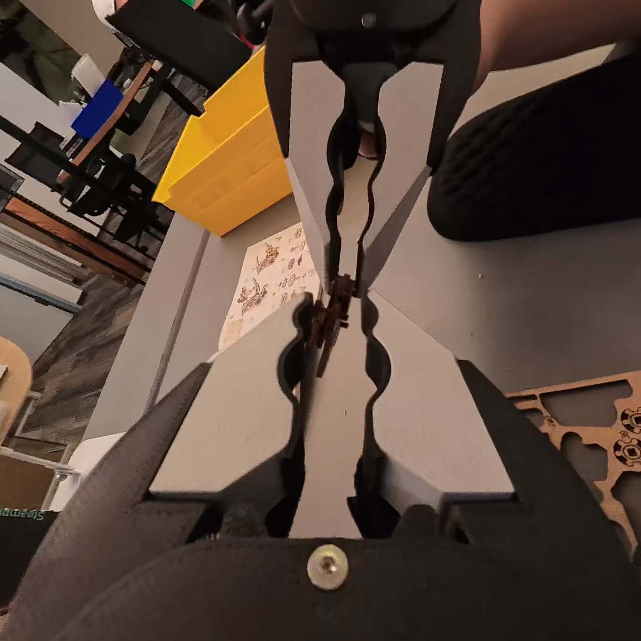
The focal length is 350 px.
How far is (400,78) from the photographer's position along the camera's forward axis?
0.147m

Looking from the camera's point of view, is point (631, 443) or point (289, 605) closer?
point (289, 605)

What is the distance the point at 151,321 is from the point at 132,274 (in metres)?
2.262

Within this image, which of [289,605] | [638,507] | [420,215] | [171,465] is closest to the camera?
[289,605]

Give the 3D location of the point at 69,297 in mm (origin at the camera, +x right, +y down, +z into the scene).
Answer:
(-2637, -243, 3874)

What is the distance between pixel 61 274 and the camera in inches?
163.99

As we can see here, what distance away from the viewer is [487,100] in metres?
0.317

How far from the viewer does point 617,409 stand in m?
0.156

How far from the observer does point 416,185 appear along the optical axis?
0.489ft

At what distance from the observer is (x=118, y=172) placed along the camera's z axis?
90.34 inches

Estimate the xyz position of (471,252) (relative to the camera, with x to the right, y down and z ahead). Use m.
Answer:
(0.113, -0.051, 0.252)

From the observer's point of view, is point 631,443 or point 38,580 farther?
point 631,443

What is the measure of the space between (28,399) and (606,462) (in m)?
4.493

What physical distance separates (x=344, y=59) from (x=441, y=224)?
14.1 cm

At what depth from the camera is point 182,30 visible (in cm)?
108.9

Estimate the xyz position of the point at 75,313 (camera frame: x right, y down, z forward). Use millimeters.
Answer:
(-2618, -74, 3921)

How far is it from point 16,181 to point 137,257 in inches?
53.85

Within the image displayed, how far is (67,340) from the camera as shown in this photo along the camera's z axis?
3.635m

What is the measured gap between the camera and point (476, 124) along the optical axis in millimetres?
280

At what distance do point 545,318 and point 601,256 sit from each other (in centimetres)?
4.8

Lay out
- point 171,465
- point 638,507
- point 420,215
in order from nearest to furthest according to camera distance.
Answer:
point 171,465 → point 638,507 → point 420,215

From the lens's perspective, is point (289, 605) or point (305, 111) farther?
point (305, 111)

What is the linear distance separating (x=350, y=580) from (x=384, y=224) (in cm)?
13.2
